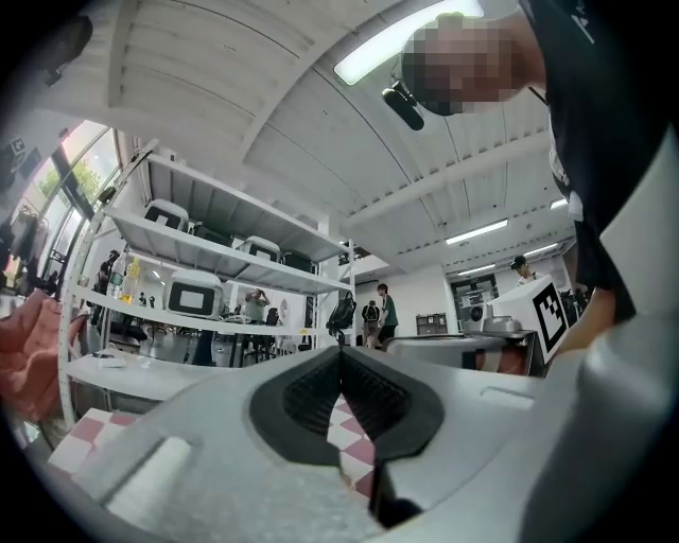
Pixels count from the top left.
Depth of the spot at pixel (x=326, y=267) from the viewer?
2.38 m
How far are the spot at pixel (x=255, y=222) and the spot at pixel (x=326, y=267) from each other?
1.24 m
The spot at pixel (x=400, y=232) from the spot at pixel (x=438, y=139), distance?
2.35 m
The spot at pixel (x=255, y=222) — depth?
1.39 m
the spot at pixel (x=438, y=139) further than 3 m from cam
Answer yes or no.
No
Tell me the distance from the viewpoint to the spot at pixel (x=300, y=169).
2.11 m
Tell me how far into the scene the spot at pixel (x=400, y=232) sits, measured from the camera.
3.76 m
